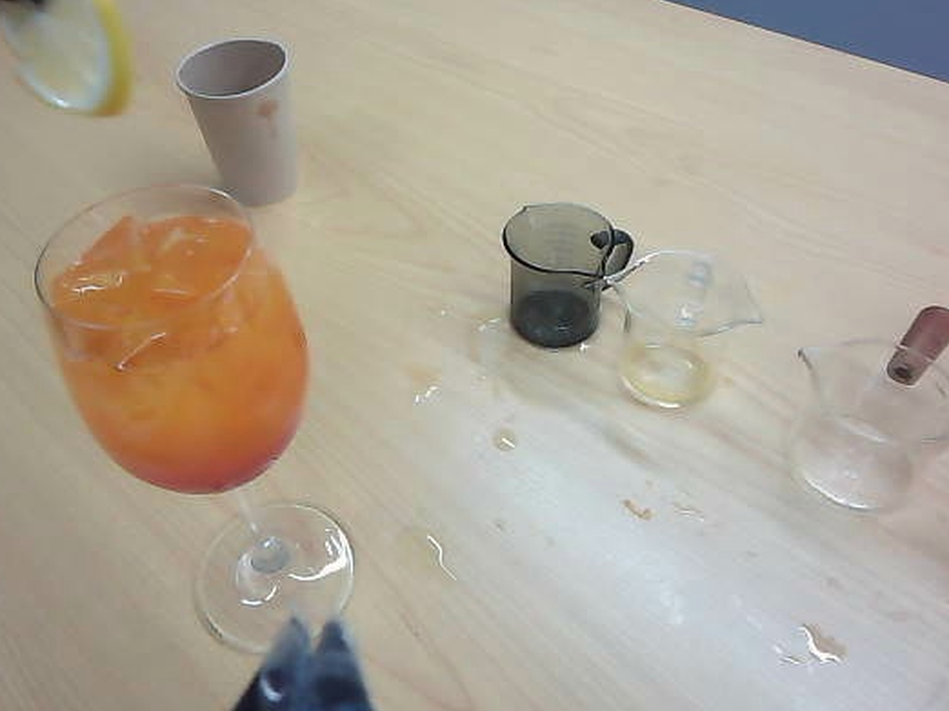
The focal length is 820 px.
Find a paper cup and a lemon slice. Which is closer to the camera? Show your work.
Paper cup: at (248, 146), depth ≈ 54.5 cm
Lemon slice: at (69, 44), depth ≈ 20.4 cm
Comparison: 20.4 < 54.5
Closer to the camera: lemon slice
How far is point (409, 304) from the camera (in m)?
0.50
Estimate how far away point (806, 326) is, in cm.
46.4
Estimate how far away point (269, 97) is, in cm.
52.6
